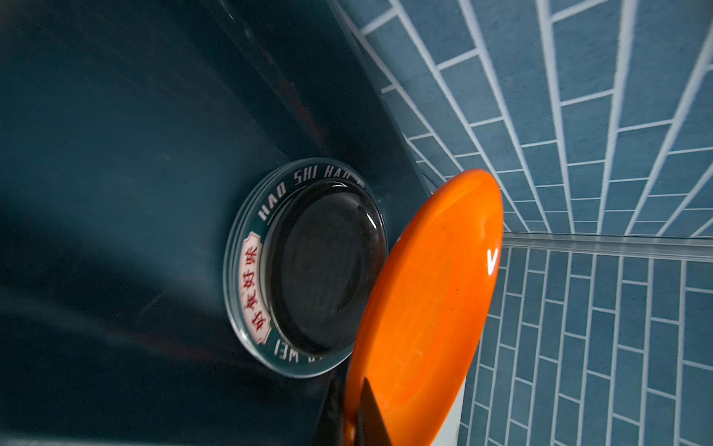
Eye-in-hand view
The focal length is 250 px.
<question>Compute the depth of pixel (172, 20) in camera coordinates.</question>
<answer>6.0 inches</answer>
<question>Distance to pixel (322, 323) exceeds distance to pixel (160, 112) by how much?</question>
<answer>3.1 inches</answer>
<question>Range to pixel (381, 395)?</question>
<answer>5.1 inches</answer>
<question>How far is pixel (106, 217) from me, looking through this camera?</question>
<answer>5.5 inches</answer>
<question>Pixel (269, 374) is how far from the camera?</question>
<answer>8.5 inches</answer>
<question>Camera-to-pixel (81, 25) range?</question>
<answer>5.0 inches</answer>
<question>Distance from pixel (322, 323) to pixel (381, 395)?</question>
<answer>4.3 inches</answer>
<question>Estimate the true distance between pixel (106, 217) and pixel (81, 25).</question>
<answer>3.6 inches</answer>
